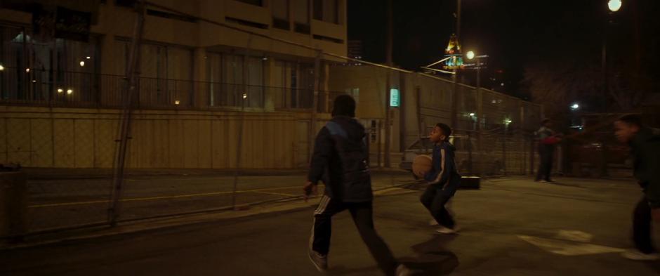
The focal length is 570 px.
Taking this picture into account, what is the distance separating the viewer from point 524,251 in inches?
255

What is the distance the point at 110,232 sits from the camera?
724cm

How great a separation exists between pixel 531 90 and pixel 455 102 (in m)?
31.0

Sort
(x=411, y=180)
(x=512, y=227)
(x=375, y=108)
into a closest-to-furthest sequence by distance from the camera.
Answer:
(x=512, y=227), (x=411, y=180), (x=375, y=108)

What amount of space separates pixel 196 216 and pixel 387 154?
1113cm

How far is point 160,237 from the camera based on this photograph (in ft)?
23.4

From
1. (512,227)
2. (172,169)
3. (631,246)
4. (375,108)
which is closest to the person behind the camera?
(631,246)

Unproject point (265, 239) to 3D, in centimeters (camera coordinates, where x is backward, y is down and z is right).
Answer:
(-703, 126, -80)

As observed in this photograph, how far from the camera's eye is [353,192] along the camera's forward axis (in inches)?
201

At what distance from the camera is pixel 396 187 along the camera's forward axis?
13.1 metres

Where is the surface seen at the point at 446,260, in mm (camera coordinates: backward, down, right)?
(-6059, 1312, 1241)

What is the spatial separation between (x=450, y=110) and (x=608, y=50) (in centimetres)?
1486

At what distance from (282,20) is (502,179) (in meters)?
14.5

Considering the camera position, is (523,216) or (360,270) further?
(523,216)

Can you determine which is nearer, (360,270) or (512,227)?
(360,270)

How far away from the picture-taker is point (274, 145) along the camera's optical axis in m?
21.2

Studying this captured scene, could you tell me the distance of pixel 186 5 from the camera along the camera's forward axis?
22562 mm

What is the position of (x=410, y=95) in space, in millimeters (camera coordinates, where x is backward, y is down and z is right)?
(-22875, -1727, 3241)

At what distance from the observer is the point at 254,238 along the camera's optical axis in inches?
280

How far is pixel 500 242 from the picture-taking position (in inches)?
273

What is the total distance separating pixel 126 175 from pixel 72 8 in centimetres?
726

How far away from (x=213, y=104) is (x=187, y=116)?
52.9 inches

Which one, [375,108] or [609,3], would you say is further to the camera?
[375,108]
